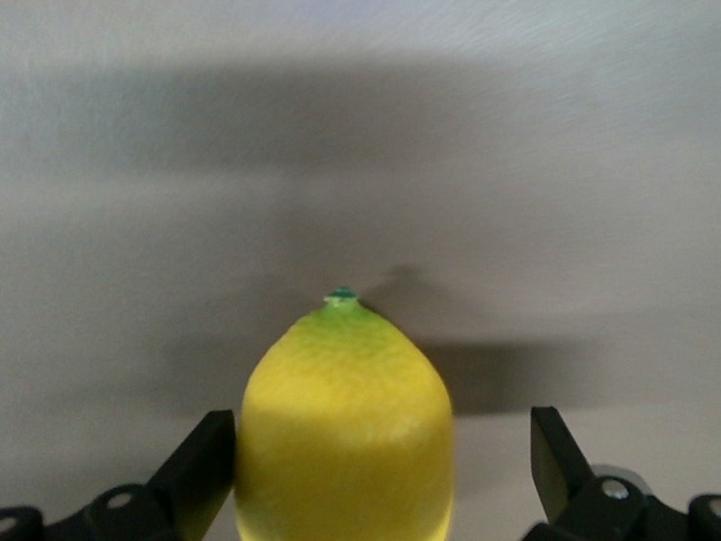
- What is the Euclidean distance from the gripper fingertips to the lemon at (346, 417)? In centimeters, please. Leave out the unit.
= 5.1
